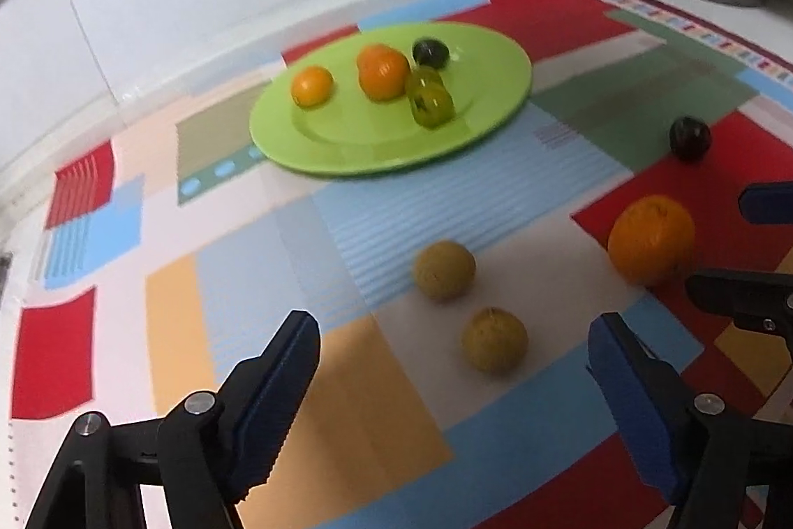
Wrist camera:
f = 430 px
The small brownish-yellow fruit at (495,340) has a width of 2.5 cm.
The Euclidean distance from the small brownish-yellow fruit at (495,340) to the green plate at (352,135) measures 18.8 cm.
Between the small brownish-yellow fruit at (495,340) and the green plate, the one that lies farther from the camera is the green plate.
